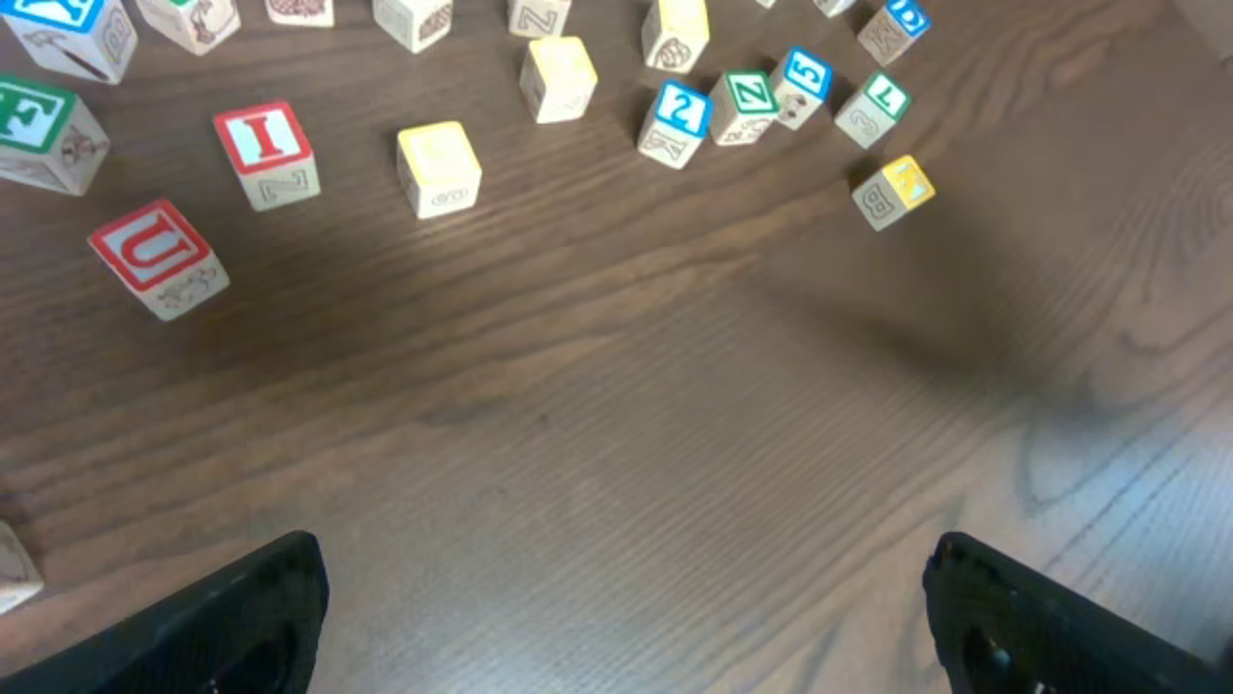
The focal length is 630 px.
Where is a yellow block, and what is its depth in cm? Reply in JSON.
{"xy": [434, 145], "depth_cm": 28.4}
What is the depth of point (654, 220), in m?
0.349
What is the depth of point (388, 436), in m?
0.269
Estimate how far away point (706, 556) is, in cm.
30.0
